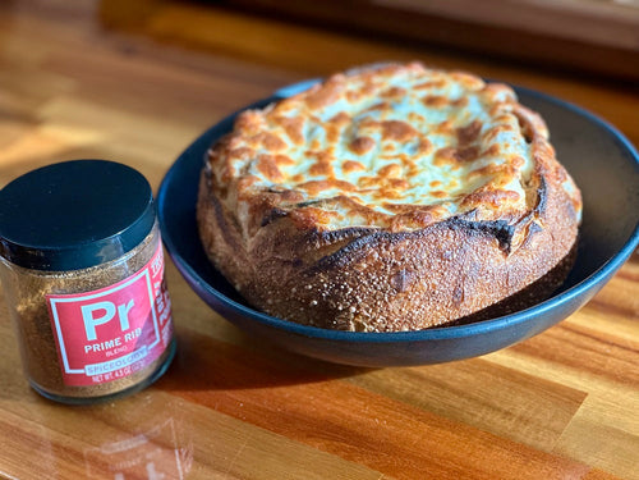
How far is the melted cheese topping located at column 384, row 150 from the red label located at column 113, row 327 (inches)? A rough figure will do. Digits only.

7

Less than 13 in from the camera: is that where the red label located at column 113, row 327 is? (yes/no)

no

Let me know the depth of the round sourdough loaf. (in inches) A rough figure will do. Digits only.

25

